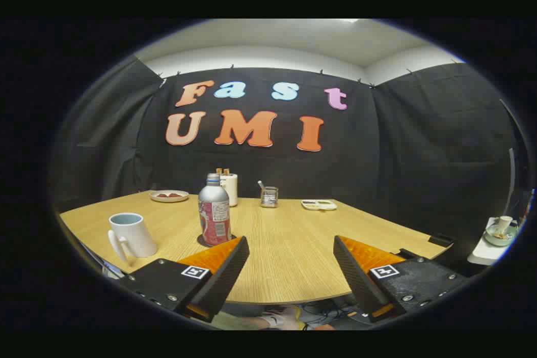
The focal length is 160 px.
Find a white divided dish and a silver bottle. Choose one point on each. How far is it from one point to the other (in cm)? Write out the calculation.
White divided dish: pixel (319, 204), depth ≈ 79.6 cm
Silver bottle: pixel (214, 210), depth ≈ 30.5 cm
Gap across the image ≈ 31.7 cm
Depth gap = 79.6 - 30.5 = 49.1 cm
Straight-line distance = √(gap across the image² + depth gap²) = √(31.7² + 49.1²) = 58.4 cm
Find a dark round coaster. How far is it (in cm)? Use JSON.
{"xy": [202, 241], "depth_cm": 33.3}
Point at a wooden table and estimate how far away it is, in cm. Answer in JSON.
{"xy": [283, 246], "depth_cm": 36.0}
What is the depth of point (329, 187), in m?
1.023
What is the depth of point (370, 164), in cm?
106.1
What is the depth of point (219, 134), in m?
0.915
